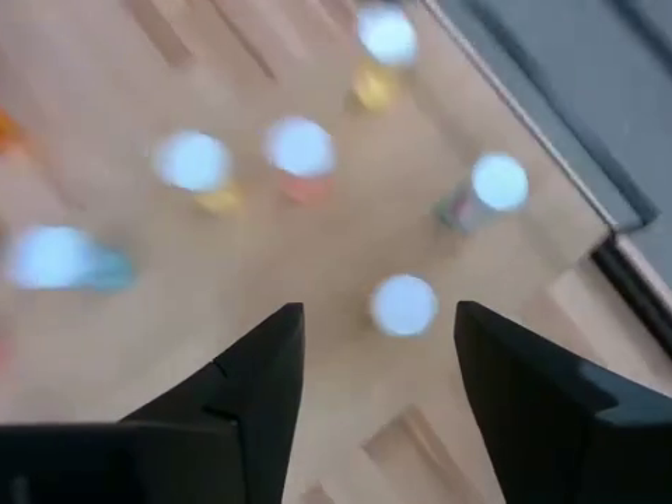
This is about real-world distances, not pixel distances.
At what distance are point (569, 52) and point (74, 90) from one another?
4.811 ft

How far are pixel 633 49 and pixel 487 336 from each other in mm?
1752

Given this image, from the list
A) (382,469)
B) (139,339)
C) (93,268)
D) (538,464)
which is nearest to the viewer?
(538,464)

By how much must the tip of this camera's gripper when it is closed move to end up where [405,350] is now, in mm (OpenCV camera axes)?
(26, 38, 150)

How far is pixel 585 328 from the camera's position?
1.354 feet

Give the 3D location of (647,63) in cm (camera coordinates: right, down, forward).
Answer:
(99.8, -60.3, 141.6)

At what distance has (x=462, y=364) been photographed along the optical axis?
102 millimetres

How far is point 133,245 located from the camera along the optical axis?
25.8cm

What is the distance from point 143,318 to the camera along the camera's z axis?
0.830ft

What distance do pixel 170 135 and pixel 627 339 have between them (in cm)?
46.2

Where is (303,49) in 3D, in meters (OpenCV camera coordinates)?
(-0.032, -0.195, 0.437)

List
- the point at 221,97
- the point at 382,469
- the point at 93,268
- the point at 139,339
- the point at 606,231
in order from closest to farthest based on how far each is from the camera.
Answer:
the point at 93,268 < the point at 139,339 < the point at 606,231 < the point at 382,469 < the point at 221,97

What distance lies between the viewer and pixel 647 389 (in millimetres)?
66

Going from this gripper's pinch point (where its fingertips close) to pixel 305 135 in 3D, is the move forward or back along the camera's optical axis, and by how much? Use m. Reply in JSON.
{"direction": "forward", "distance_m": 0.099}

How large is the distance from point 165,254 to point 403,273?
13.6cm

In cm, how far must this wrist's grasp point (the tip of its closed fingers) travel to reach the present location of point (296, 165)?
11.7

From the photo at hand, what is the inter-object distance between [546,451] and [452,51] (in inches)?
10.66

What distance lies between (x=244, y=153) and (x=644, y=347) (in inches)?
15.67

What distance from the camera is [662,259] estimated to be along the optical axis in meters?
1.325

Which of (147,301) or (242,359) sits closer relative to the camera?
(242,359)

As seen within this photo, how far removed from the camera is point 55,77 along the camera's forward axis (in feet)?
1.376

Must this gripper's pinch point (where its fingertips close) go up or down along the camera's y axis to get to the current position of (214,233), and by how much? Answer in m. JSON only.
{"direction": "up", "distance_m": 0.028}

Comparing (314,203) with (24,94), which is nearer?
(314,203)

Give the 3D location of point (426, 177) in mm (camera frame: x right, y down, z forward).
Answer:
(54, -45, 273)

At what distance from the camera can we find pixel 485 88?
28.3cm

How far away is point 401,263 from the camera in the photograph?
0.870 ft
